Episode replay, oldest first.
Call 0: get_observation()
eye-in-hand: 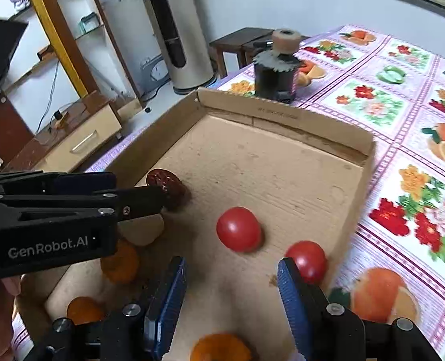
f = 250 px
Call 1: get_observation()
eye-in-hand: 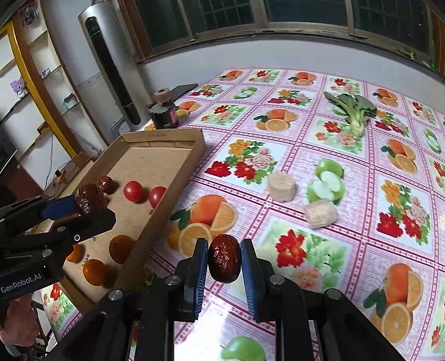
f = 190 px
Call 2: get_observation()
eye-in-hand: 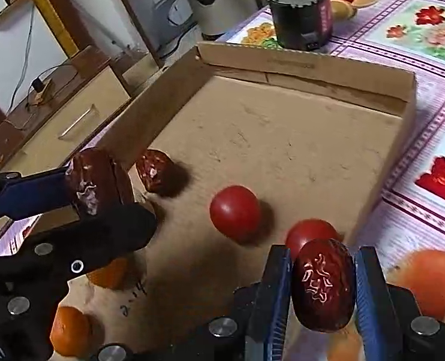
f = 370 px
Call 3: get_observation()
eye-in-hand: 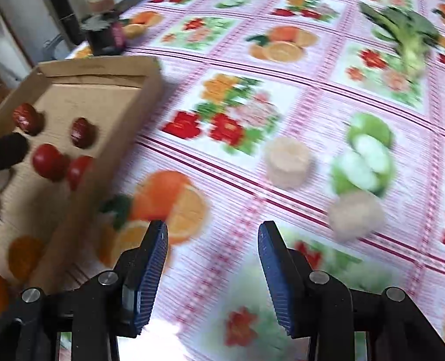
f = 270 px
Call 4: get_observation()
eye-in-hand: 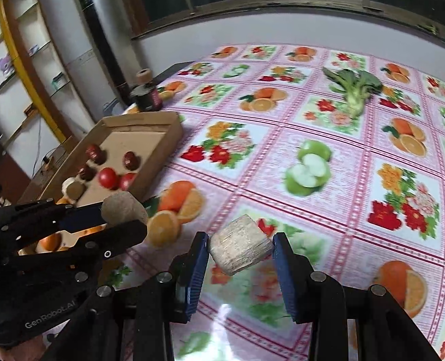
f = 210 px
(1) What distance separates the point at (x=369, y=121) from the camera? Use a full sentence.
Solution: The point at (x=369, y=121) has a depth from the camera of 24.5 centimetres.
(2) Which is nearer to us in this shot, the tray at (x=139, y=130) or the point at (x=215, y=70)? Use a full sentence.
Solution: Measured from the camera, the closer of the tray at (x=139, y=130) and the point at (x=215, y=70) is the tray at (x=139, y=130).
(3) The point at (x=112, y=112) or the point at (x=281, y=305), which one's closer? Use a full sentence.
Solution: In the comparison between the point at (x=281, y=305) and the point at (x=112, y=112), the closer to the camera is the point at (x=281, y=305).
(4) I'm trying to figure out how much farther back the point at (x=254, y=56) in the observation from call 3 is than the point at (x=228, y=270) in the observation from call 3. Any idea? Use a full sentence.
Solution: Relative to the camera, the point at (x=254, y=56) in the observation from call 3 is deeper than the point at (x=228, y=270) in the observation from call 3 by 10.8 centimetres.
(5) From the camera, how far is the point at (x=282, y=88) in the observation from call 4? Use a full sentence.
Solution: Along the camera's viewing axis, the point at (x=282, y=88) in the observation from call 4 is 34.8 centimetres out.
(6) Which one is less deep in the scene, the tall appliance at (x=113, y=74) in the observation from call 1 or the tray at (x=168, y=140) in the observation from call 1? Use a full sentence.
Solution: Of the tall appliance at (x=113, y=74) in the observation from call 1 and the tray at (x=168, y=140) in the observation from call 1, the one in front from the camera's view is the tray.
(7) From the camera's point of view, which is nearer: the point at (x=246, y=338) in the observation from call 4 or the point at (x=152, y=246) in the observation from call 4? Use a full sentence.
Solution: Comparing the point at (x=246, y=338) in the observation from call 4 with the point at (x=152, y=246) in the observation from call 4, the nearer to the camera is the point at (x=246, y=338) in the observation from call 4.
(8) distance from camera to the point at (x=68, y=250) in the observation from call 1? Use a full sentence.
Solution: The point at (x=68, y=250) in the observation from call 1 has a depth from the camera of 9.0 centimetres.
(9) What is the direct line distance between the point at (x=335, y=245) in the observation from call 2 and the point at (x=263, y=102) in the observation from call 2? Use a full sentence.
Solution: In the real scene, the point at (x=335, y=245) in the observation from call 2 and the point at (x=263, y=102) in the observation from call 2 are separated by 19.7 centimetres, point to point.
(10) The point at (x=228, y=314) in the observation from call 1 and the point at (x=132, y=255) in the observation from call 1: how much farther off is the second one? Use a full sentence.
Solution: The distance from the camera to the point at (x=132, y=255) in the observation from call 1 exceeds that to the point at (x=228, y=314) in the observation from call 1 by 2.8 centimetres.
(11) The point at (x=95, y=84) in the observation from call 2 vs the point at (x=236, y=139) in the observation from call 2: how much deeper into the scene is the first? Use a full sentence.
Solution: From the viewpoint, the point at (x=95, y=84) in the observation from call 2 is farther than the point at (x=236, y=139) in the observation from call 2 by approximately 138.4 centimetres.
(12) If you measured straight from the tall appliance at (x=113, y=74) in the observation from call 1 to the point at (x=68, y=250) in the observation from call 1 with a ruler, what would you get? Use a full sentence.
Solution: The estimated distance from the point at (x=68, y=250) in the observation from call 1 to the tall appliance at (x=113, y=74) in the observation from call 1 is 192.1 centimetres.
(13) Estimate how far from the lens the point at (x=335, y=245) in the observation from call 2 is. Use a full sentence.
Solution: The point at (x=335, y=245) in the observation from call 2 is at a depth of 11.4 centimetres.
